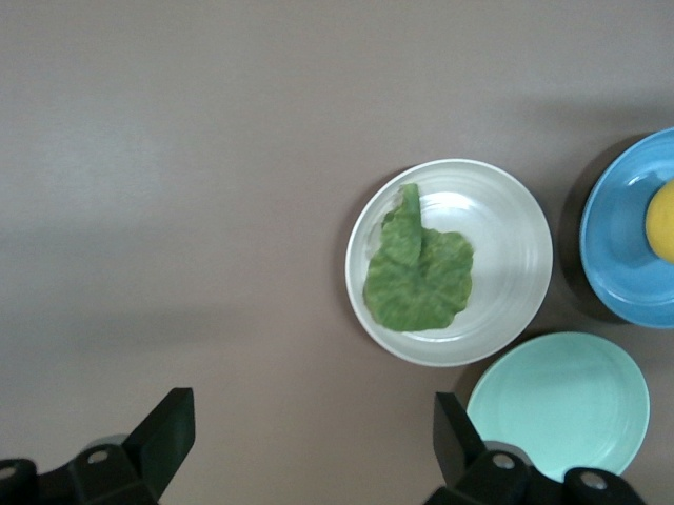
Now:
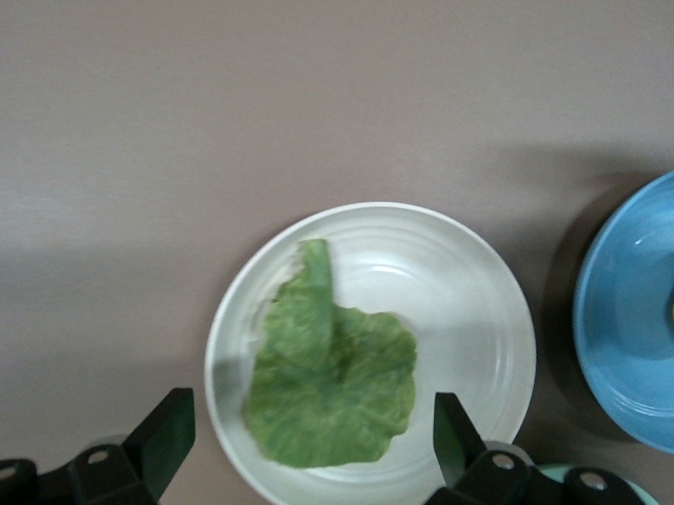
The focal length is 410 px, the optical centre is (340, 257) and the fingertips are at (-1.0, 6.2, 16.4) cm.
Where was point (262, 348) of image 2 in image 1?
[377, 253]
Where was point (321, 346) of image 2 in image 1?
[415, 251]
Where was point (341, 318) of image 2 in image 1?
[425, 235]
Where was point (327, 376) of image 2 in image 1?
[417, 271]
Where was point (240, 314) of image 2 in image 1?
[362, 232]
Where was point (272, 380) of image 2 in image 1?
[380, 274]
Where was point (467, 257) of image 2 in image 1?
[509, 196]
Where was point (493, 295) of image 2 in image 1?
[525, 220]
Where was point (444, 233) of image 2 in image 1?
[495, 179]
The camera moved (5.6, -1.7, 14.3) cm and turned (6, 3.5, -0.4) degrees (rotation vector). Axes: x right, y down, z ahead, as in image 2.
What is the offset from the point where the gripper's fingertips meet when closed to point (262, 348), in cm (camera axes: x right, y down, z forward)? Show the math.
Same point in image 1: (377, 253)
Lens distortion: small
With the camera's turn undone = (377, 253) rotated by (-6, -3.5, 0.4) degrees = (352, 296)
Disparity in x = 352 − 262 = 90 px
Pixels from centre = 352 − 340 = 12 px
Depth = (focal length × move right − pixels from centre × move ahead) / disparity = (410 × 5.6 − 12 × 14.3) / 90 = (2296 − 171.6) / 90 = 2124.4 / 90 = 23.6 cm
Right of the camera = (x − centre x) × depth / focal length = (262 − 340) × 23.6 / 410 = -4.5 cm
Down from the camera = (y − centre y) × depth / focal length = (348 − 257) × 23.6 / 410 = 5.2 cm
From the fingertips = (right, down, depth) − fingertips = (-4.5, 5.2, 23.6) − (-1.0, 6.2, 16.4) = (-3.5, -1.0, 7.2) cm
Between the fingers? no
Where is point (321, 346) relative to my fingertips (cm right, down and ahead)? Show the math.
Same point in image 1: (415, 251)
Lens distortion: small
With the camera's turn undone = (415, 251) rotated by (-6, -3.5, 0.4) degrees = (389, 294)
Disparity in x = 389 − 321 = 68 px
Pixels from centre = 389 − 340 = 49 px
Depth = (focal length × move right − pixels from centre × move ahead) / disparity = (410 × 5.6 − 49 × 14.3) / 68 = (2296 − 700.7) / 68 = 1595.3 / 68 = 23.5 cm
Right of the camera = (x − centre x) × depth / focal length = (321 − 340) × 23.5 / 410 = -1.1 cm
Down from the camera = (y − centre y) × depth / focal length = (346 − 257) × 23.5 / 410 = 5.1 cm
From the fingertips = (right, down, depth) − fingertips = (-1.1, 5.1, 23.5) − (-1.0, 6.2, 16.4) = (-0.1, -1.1, 7.1) cm
Between the fingers? no
